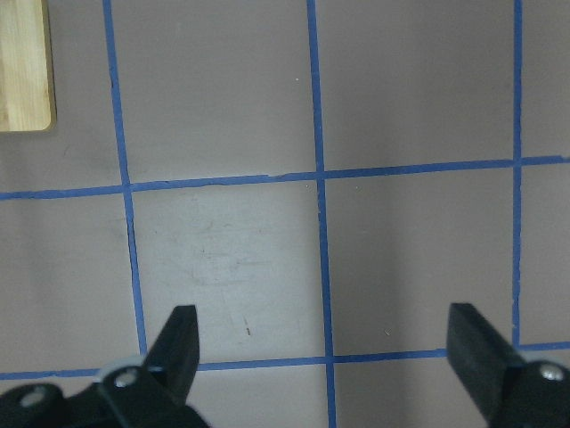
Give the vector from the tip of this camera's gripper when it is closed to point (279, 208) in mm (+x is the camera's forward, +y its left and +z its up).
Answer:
(353, 27, 44)

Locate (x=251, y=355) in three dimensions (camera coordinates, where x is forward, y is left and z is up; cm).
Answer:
(53.6, 5.2, -18.4)

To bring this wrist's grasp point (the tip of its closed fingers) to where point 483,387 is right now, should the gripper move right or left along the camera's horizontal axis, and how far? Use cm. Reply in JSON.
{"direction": "right", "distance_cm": 4.2}

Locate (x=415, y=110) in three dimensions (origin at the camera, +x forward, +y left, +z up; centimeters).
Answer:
(49.7, -14.7, 12.2)

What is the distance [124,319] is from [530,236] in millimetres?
520

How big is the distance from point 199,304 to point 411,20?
428mm

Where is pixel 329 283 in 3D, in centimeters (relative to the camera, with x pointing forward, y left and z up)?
(52.3, -4.7, -8.9)

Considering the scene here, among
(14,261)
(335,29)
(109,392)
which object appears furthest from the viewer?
(14,261)

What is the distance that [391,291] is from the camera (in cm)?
52.5

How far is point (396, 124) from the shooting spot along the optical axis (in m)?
0.499

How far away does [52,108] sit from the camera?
0.493 metres

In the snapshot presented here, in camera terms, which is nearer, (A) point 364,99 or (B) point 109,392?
(B) point 109,392

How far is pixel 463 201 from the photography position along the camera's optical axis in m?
0.510

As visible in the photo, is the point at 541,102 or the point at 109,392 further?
the point at 541,102

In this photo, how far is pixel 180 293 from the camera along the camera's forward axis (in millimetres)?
526

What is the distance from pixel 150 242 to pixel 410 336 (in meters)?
0.349

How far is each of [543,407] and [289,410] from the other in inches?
20.21

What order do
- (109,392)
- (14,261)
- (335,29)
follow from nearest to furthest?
(109,392) → (335,29) → (14,261)

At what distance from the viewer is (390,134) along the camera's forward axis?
0.500 m

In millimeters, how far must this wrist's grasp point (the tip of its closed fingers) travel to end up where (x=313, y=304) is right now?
376

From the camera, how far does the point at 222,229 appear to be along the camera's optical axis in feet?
1.692

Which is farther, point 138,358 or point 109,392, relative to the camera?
point 138,358

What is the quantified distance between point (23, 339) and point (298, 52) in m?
0.501

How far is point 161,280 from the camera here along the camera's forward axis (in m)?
0.524

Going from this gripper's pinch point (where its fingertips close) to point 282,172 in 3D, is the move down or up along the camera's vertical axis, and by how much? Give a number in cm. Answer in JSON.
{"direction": "up", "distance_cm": 8.7}

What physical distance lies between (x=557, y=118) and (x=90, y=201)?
1.888 feet

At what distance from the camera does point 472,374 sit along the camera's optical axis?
0.124 metres
